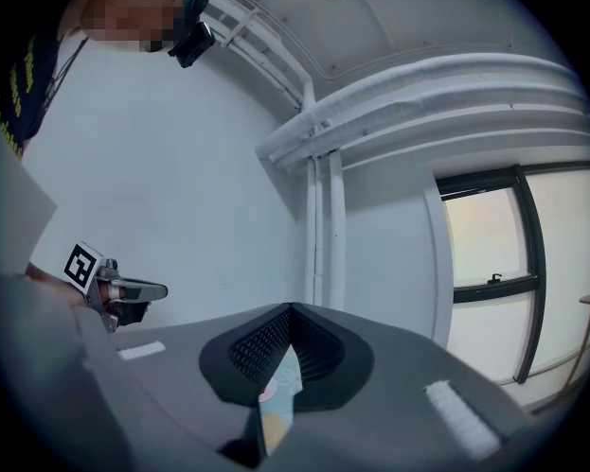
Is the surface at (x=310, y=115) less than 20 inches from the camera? No
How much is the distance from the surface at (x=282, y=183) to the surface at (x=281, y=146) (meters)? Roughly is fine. Just about 0.37 meters.
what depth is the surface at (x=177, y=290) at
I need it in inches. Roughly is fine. The depth is 22 inches.
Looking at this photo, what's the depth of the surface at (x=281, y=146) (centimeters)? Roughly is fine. Maybe 96 centimeters.
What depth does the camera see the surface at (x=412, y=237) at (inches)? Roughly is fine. Depth: 29 inches.
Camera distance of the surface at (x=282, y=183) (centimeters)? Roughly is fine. Maybe 128 centimeters.
